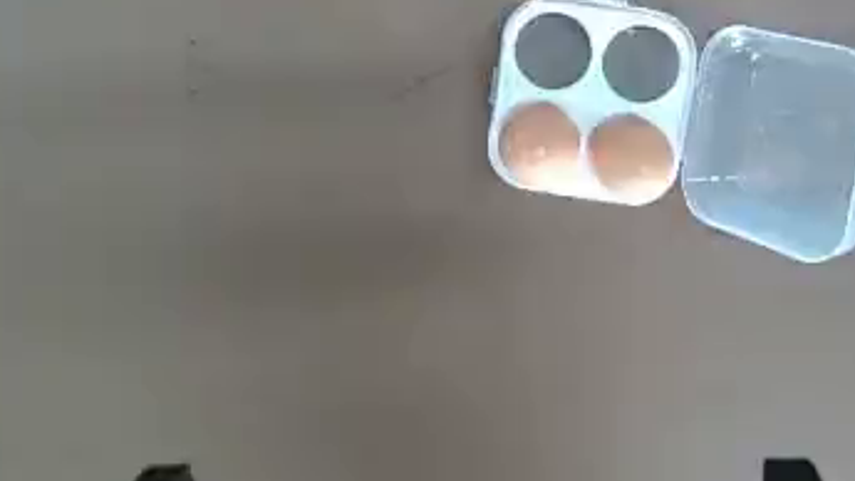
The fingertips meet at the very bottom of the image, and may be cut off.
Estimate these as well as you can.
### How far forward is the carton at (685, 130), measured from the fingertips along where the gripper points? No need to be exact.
35 cm

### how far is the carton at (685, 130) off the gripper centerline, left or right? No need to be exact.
right 8 cm

